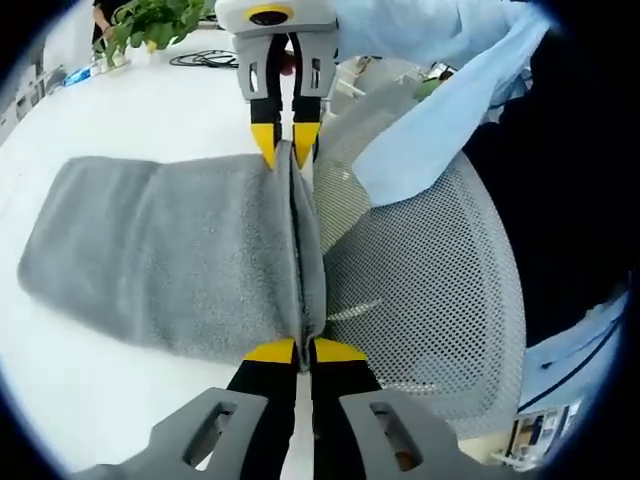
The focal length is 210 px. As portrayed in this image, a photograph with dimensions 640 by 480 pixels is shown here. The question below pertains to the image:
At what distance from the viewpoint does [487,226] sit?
5.72 inches

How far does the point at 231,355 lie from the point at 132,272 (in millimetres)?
100

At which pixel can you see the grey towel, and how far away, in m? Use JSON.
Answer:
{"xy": [170, 249], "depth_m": 0.136}

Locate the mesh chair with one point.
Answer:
[421, 289]

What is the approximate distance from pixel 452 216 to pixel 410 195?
51 millimetres

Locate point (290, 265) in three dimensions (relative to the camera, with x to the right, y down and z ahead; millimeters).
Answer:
(-14, 13, 131)

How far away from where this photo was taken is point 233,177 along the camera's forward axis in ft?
0.561

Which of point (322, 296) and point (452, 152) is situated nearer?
point (322, 296)

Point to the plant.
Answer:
[149,21]

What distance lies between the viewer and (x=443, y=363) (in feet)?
0.392

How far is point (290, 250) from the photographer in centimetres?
13.5

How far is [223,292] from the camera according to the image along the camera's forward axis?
127 millimetres

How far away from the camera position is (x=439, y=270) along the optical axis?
0.525ft

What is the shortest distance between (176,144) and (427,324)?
0.356 metres

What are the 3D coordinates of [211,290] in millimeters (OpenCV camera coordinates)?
(-67, 30, 128)

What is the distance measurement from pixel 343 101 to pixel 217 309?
1463 millimetres

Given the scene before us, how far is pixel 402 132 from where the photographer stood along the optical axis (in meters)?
0.196

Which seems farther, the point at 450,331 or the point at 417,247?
the point at 417,247

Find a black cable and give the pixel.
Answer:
(205, 58)

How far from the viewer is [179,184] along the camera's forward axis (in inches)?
6.50
